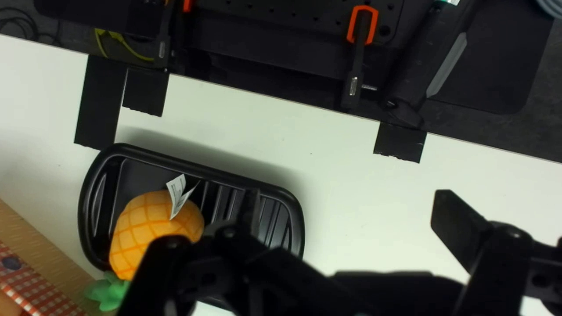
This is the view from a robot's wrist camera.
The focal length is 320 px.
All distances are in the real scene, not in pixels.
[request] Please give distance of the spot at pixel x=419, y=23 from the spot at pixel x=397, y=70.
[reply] 0.052 m
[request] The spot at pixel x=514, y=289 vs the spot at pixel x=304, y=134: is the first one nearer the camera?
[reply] yes
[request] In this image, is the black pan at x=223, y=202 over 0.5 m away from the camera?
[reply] no
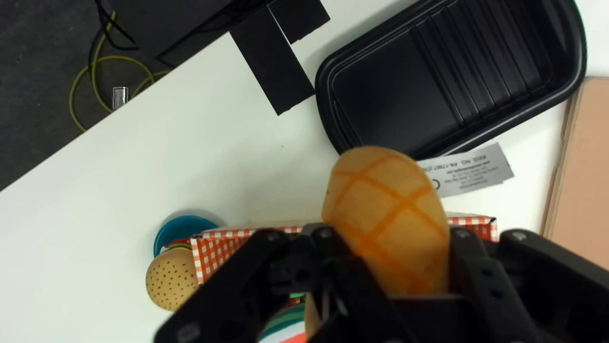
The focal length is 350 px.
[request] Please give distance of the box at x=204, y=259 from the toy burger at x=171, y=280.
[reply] 0.062 m
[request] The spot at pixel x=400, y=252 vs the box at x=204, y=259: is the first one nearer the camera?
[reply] yes
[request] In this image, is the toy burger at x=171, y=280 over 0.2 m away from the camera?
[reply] yes
